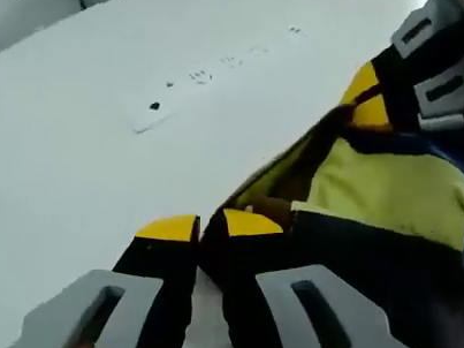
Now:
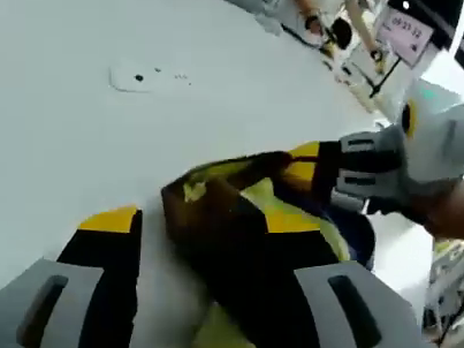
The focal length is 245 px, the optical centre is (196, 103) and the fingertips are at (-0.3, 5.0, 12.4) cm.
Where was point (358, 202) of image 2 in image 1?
[457, 117]
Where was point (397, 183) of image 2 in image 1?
out of view
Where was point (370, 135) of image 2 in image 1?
[422, 12]
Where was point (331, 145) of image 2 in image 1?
[386, 57]
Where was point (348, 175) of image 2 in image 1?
[427, 88]
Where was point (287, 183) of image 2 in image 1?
[365, 130]
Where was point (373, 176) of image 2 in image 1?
[457, 72]
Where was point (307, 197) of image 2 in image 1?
[398, 135]
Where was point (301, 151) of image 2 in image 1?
[357, 87]
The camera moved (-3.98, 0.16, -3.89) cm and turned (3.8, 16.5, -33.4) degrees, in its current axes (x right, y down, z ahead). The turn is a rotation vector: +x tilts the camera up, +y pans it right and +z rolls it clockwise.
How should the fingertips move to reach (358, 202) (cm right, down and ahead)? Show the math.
Same point in image 1: (457, 117)
Lens distortion: too large to triangulate
Depth by eye ≈ 14.9 cm
Right of the camera ≈ 12.6 cm
Down from the camera ≈ 7.7 cm
Offset = (right, down, depth) - fingertips = (12.6, 7.7, 14.9) - (-0.3, 5.0, 12.4) = (12.9, 2.7, 2.5) cm
Between the fingers? no
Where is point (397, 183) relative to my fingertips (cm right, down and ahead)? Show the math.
Same point in image 1: out of view, so can't triangulate
Depth by eye ≈ 13.4 cm
Right of the camera ≈ 15.6 cm
Down from the camera ≈ 6.3 cm
Offset = (right, down, depth) - fingertips = (15.6, 6.3, 13.4) - (-0.3, 5.0, 12.4) = (15.9, 1.3, 1.0) cm
Between the fingers? no
